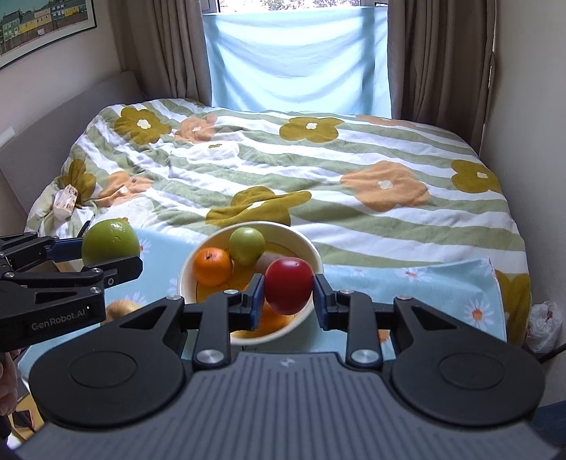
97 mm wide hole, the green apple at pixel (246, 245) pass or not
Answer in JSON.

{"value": true}

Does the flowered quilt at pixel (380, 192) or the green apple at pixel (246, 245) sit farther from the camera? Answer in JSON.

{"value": "flowered quilt"}

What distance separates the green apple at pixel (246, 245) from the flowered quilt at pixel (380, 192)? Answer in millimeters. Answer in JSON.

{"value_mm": 553}

